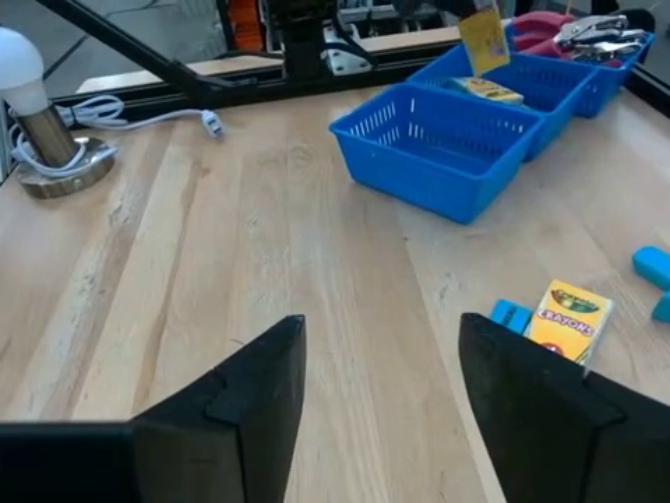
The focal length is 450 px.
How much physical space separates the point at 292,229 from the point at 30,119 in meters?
0.299

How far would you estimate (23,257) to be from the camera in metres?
0.407

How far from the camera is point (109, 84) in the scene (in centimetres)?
67.4

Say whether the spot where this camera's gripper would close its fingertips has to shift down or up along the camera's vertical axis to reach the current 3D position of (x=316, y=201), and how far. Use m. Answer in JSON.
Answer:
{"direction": "up", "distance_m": 0.065}

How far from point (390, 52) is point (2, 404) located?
580 mm

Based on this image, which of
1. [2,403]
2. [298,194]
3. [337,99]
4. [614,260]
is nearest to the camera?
[2,403]

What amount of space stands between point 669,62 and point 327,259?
3004mm

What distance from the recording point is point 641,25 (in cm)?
56.3

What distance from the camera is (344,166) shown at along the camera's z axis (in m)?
0.457

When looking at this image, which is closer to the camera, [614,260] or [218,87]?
[614,260]

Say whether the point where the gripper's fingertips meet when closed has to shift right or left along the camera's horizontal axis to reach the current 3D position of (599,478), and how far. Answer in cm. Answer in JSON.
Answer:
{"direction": "right", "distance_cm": 2.3}

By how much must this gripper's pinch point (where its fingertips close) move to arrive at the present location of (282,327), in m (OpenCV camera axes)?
(-0.023, -0.003, -0.013)

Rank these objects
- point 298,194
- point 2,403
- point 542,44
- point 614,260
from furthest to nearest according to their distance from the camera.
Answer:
1. point 542,44
2. point 298,194
3. point 614,260
4. point 2,403

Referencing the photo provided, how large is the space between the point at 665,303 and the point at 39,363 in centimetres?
41.7

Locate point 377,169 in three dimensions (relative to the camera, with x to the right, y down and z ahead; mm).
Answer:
(37, -71, 393)

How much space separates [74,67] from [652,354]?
3853 mm

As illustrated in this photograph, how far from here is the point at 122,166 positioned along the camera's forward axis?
1.672ft

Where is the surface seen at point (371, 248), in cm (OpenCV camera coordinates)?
(3.0, -0.3, 36.4)

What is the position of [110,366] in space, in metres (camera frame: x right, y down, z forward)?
(-0.153, 0.079, 0.306)

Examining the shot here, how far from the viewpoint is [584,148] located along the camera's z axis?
17.07 inches

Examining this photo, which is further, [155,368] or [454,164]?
[454,164]

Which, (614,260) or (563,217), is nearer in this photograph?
(614,260)

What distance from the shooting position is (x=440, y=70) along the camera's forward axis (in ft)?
1.583

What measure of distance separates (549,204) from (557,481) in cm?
35.4

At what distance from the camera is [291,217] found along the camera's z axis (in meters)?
0.406

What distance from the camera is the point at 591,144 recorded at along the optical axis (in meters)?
0.438

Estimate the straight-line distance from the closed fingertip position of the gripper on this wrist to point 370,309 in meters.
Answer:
0.210
